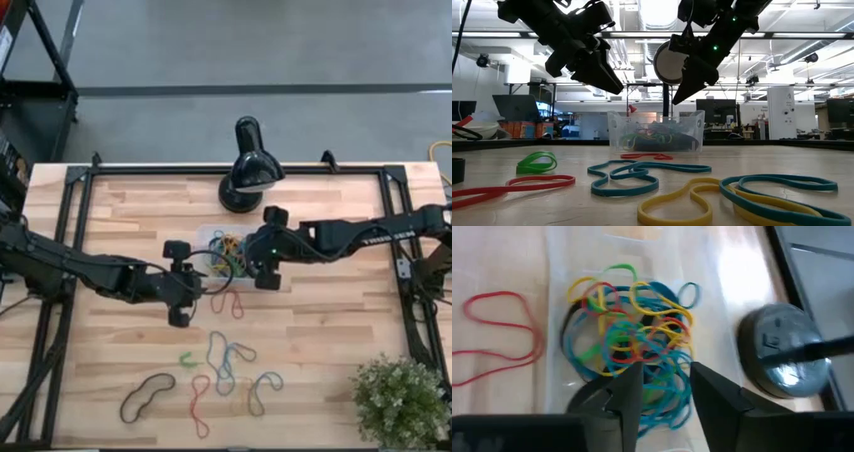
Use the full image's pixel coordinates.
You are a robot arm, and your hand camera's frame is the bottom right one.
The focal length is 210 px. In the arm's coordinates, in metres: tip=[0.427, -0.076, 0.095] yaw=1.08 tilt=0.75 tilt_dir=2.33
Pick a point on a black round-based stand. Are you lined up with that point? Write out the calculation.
Black round-based stand: at (782, 358)
Where the gripper would land if lowered straight down: (632, 391)
Gap right in the image ≈ 0.176 m
Gap up in the image ≈ 0.041 m
Image right, in the arm's axes = (cos(yaw), sin(yaw)) = (cos(1.08), sin(1.08)) = (0.471, 0.882)
Image up, in the arm's axes = (-sin(yaw), cos(yaw)) = (-0.882, 0.471)
Move = gap right × image right + gap up × image up = 0.176 × (0.471, 0.882) + 0.041 × (-0.882, 0.471) = (0.047, 0.175) m
Goal = tip + move = (0.427, -0.076) + (0.047, 0.175) = (0.474, 0.099) m
Distance to move = √(0.047² + 0.175²) = 0.181 m
Lined up (within 0.02 m)? 0.181 ≥ 0.02, so no
